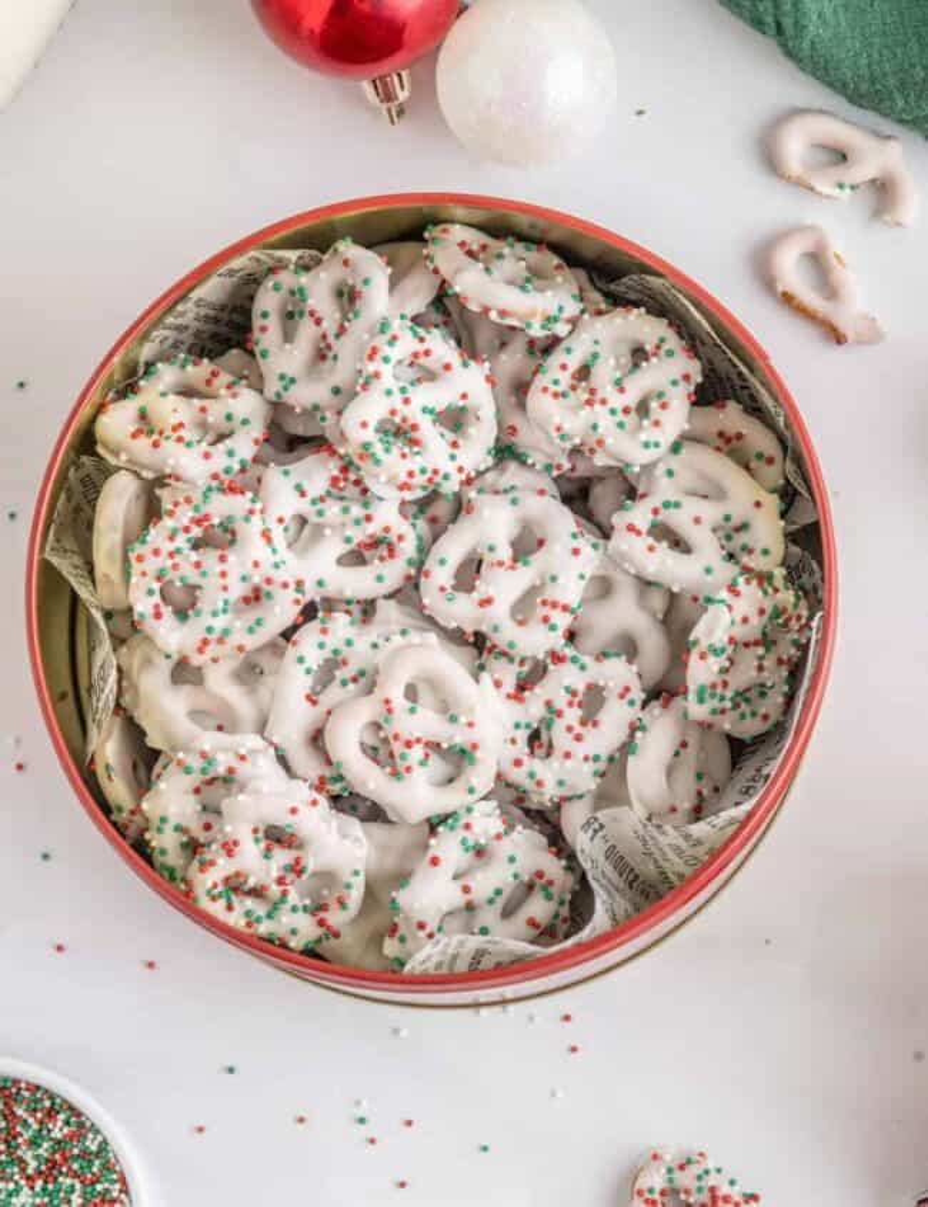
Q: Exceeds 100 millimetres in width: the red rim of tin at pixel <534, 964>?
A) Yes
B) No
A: A) Yes
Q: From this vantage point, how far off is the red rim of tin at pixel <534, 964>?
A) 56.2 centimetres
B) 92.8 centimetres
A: A) 56.2 centimetres
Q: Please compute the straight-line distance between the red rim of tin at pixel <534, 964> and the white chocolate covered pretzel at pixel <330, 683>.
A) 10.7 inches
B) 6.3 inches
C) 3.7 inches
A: C) 3.7 inches
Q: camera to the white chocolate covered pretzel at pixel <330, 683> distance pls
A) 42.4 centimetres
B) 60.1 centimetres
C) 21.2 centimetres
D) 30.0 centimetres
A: B) 60.1 centimetres
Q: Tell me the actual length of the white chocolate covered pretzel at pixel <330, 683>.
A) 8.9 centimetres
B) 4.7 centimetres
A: B) 4.7 centimetres
